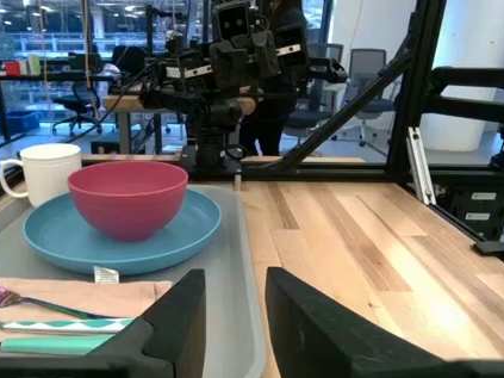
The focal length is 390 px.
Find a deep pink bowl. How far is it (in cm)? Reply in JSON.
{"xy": [128, 196], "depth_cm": 41.8}
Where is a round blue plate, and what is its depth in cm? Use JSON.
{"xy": [176, 233], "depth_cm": 51.6}
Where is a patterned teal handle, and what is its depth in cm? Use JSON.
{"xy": [66, 326], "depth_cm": 34.0}
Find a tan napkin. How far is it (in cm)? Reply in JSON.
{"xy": [137, 290], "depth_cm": 38.7}
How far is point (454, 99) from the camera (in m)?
0.76
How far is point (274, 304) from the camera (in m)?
0.10
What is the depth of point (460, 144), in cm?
362.0
